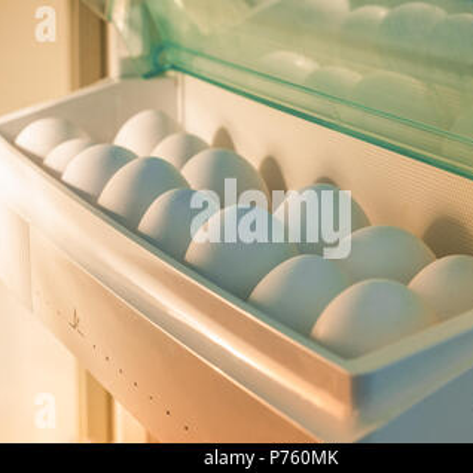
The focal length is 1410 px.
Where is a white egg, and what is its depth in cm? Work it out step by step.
Location: (371, 317)
Endpoints: (311, 333), (426, 304)
Apparent span = √((426 - 311)² + (333 - 304)²) = 119 px
Physical span ≈ 4.5 cm
Distance = focal length · physical span / apparent span = 1410 · 4.5 / 119 = 53.3 cm
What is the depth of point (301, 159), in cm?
74.6
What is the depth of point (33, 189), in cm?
73.7
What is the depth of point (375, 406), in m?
0.488
